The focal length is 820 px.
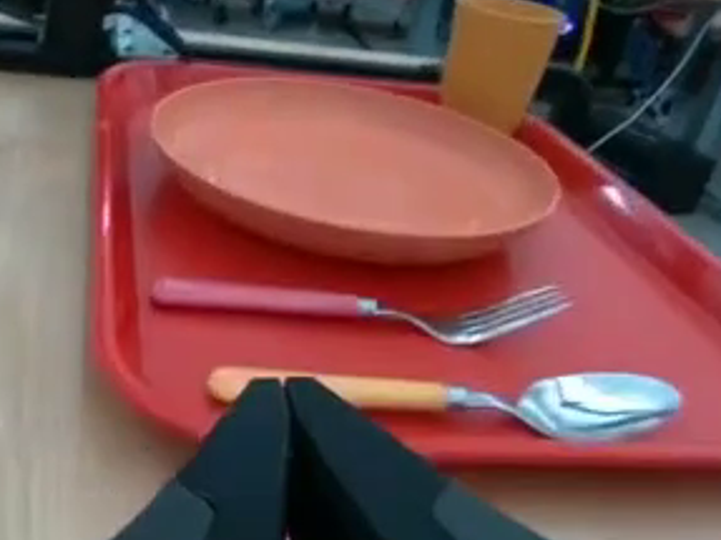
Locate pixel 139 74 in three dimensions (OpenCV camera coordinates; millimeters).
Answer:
(-167, -148, 592)

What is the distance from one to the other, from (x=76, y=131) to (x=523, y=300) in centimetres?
30.6

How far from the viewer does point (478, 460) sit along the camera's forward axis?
11.88 inches

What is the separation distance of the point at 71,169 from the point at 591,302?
308 mm

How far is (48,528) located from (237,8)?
13.097ft

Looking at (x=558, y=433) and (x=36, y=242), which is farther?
(x=36, y=242)

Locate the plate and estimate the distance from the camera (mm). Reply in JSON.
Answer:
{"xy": [355, 164], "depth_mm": 552}

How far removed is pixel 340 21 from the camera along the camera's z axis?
4174 millimetres

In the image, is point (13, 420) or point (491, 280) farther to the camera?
point (491, 280)

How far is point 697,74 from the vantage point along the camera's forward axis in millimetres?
3630

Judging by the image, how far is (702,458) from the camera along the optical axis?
0.333 meters

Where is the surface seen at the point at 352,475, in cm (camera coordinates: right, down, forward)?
(-0.1, 1.9, 7.7)

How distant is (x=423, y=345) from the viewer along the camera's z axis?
391 millimetres

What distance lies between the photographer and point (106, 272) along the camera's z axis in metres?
0.340

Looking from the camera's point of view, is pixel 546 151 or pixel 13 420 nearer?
pixel 13 420

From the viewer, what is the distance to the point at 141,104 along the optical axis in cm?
58.0

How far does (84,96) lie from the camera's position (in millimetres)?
590

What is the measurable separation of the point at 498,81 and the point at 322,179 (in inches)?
7.14
